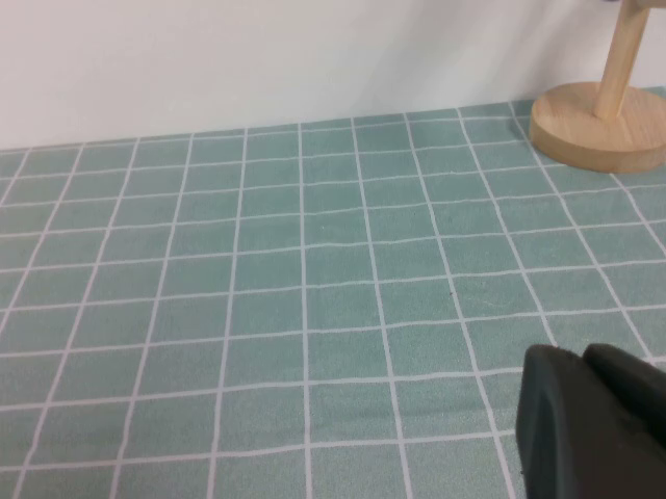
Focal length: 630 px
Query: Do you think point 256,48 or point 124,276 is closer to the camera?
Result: point 124,276
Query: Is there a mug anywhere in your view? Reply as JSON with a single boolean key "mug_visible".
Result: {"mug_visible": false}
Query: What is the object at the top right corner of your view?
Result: A round wooden base with a post.
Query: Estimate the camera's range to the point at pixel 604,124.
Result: 53.7 cm
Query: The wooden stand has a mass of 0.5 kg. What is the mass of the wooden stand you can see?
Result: The wooden stand has a mass of 0.5 kg.
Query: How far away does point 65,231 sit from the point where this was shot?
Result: 51.3 cm
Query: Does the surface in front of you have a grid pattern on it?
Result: Yes, it does.
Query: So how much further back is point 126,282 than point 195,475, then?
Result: 11.8 cm
